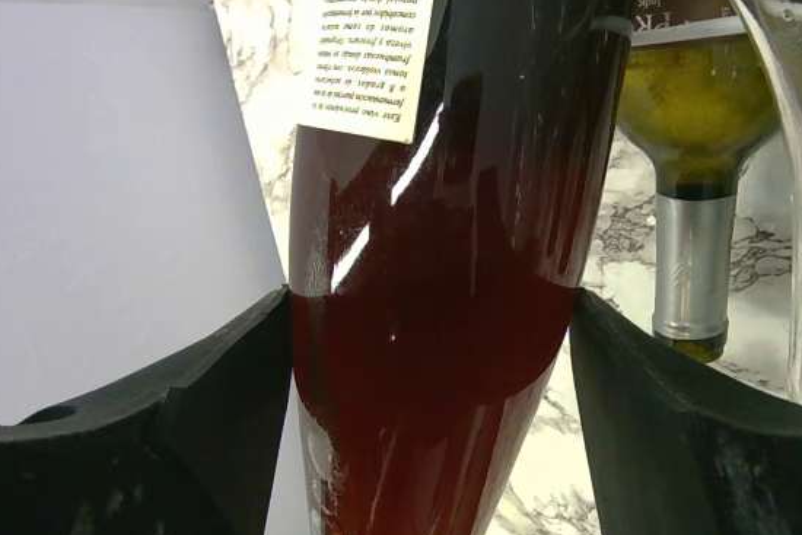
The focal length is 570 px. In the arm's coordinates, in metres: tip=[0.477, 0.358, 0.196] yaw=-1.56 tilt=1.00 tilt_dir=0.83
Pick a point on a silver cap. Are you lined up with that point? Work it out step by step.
Silver cap: pixel (693, 257)
Where the gripper would land if it went straight down: (666, 231)
Offset right in the image: about 0.011 m
Offset up in the image: about -0.009 m
Image right, in the arm's axes = (cos(yaw), sin(yaw)) = (cos(-1.56), sin(-1.56)) = (0.011, -1.000)
Image up, in the arm's axes = (-sin(yaw), cos(yaw)) = (1.000, 0.011)
Move = offset right * image right + offset up * image up = 0.011 * (0.011, -1.000) + (-0.009) * (1.000, 0.011) = (-0.009, -0.011) m
Target = tip + move = (0.477, 0.358) + (-0.009, -0.011) = (0.468, 0.347) m
Distance to move = sqrt((-0.009)^2 + (-0.011)^2) = 0.014 m
Lined up (within 0.02 m)? 0.014 < 0.02, so yes
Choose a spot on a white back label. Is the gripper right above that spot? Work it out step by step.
White back label: pixel (376, 9)
Where the gripper would land if it went straight down: (666, 231)
Offset right in the image: about 0.017 m (measured in the arm's xy plane; from this camera angle, the point appears left of the landing spot)
Offset up in the image: about 0.069 m
Image right, in the arm's axes = (cos(yaw), sin(yaw)) = (cos(-1.56), sin(-1.56)) = (0.011, -1.000)
Image up, in the arm's axes = (-sin(yaw), cos(yaw)) = (1.000, 0.011)
Move = offset right * image right + offset up * image up = 0.017 * (0.011, -1.000) + 0.069 * (1.000, 0.011) = (0.069, -0.016) m
Target = tip + move = (0.477, 0.358) + (0.069, -0.016) = (0.546, 0.342) m
Distance to move = sqrt(0.069^2 + (-0.016)^2) = 0.071 m
Lined up (within 0.02 m)? 0.071 >= 0.02, so no
